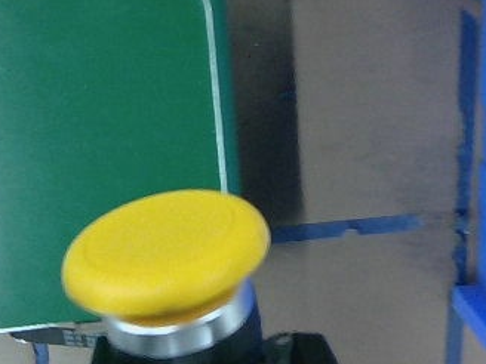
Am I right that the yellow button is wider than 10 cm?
No.
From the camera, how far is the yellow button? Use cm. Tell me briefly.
About 13.3 cm.
